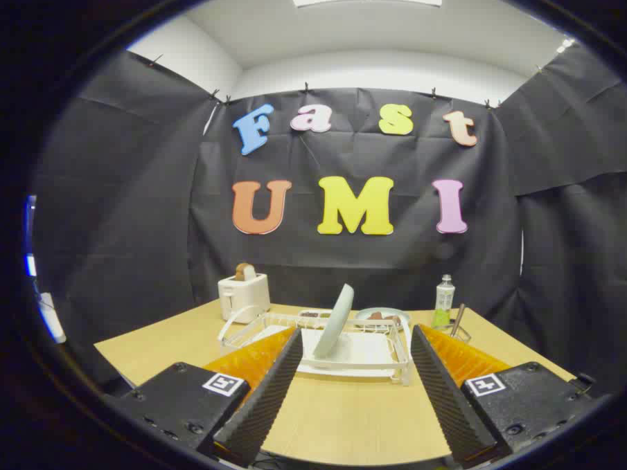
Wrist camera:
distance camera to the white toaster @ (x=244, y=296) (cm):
69.6
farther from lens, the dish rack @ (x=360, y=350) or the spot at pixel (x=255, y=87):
spot at pixel (x=255, y=87)
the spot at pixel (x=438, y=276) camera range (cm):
91.3
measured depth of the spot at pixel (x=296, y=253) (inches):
41.2
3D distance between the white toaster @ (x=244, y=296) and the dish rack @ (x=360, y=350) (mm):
418
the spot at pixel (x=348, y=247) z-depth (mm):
1011
